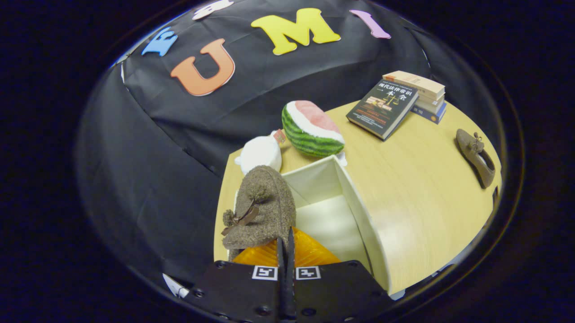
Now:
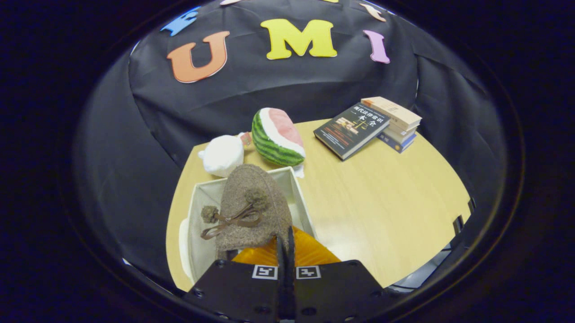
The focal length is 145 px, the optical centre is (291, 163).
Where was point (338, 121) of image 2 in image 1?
[367, 101]
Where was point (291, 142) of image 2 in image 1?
[326, 130]
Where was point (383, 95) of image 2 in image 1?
[401, 69]
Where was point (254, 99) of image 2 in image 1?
[277, 96]
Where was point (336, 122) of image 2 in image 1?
[366, 102]
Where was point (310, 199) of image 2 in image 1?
[359, 186]
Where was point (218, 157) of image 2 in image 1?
[255, 160]
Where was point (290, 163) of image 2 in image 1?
[331, 152]
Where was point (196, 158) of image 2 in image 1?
[234, 165]
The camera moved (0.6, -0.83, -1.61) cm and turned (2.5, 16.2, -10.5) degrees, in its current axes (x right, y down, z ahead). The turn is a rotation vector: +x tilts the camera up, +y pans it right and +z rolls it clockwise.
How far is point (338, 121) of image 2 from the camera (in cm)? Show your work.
In image 1: (367, 101)
Lens distortion: too large to triangulate
Depth ≈ 52.0 cm
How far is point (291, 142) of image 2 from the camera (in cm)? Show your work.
In image 1: (326, 130)
Lens distortion: too large to triangulate
Depth ≈ 39.8 cm
